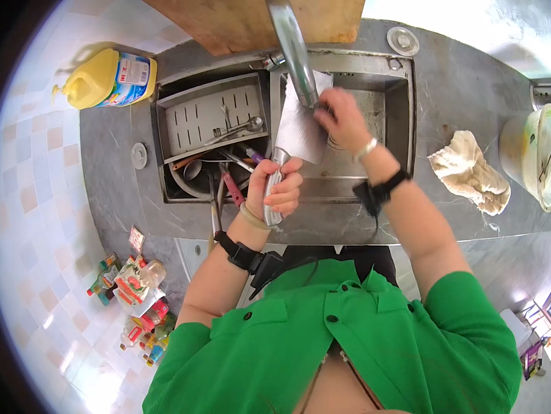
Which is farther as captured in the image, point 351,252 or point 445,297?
point 351,252

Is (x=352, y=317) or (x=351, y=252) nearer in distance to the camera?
(x=352, y=317)

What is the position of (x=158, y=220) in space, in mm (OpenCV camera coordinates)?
(-412, 45, 655)

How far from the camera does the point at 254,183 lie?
12.87 inches

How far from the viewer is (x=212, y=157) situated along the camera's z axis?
61.4 cm

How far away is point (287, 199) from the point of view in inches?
11.99

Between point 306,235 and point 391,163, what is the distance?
30.8cm

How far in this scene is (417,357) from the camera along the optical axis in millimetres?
121

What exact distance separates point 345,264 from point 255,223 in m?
0.21

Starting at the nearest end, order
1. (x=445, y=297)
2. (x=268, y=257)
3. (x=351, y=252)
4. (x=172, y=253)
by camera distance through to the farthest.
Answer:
(x=445, y=297) < (x=268, y=257) < (x=351, y=252) < (x=172, y=253)

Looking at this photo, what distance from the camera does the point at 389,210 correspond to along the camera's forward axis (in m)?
0.31

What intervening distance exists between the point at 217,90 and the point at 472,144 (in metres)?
0.74

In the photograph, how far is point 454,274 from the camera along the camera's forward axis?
181 mm

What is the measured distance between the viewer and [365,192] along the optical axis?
14.42 inches

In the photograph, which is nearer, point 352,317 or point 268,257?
point 352,317

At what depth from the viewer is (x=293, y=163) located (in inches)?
12.70

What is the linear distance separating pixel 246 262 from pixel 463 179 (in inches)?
21.74

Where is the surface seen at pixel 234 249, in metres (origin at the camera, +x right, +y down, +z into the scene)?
(-0.067, 0.068, 0.332)

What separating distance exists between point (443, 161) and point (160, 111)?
2.613 feet

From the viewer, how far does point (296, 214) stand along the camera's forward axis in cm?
53.9

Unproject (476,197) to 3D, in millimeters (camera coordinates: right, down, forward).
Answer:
(498, -27, 353)

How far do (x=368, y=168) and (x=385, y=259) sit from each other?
336 mm

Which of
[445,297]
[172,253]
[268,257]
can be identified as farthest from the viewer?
[172,253]
